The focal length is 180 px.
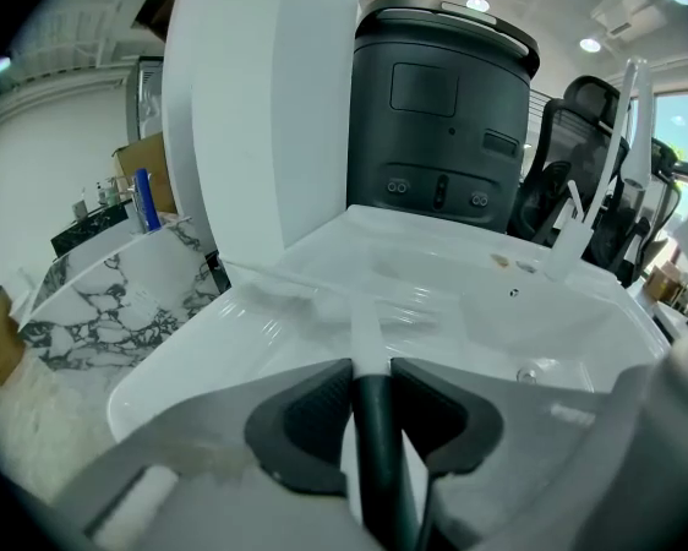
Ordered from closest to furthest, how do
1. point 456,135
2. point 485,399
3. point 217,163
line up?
point 485,399, point 217,163, point 456,135

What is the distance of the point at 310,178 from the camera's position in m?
0.28

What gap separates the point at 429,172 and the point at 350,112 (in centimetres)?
24.4

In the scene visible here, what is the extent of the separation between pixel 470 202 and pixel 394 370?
0.49 metres

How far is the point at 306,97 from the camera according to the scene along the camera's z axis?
0.644 feet

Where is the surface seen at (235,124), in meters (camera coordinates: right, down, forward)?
(-0.150, -0.197, 0.186)

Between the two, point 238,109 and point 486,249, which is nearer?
point 238,109

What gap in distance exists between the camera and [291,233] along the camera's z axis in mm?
278

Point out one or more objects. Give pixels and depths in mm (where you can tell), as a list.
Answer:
- dark bin (440, 120): 304 mm
- blade (325, 296)

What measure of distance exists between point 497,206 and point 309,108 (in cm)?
50.8

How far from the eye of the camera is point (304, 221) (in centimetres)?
29.8

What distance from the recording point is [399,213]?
347mm

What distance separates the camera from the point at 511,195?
36.0 centimetres

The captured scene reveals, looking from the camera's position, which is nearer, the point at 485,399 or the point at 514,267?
the point at 485,399

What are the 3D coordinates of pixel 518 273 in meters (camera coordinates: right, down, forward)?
(0.295, 0.001, 0.236)

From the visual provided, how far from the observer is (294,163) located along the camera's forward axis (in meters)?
0.23

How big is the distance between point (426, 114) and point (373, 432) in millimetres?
529

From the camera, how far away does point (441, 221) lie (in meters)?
0.32
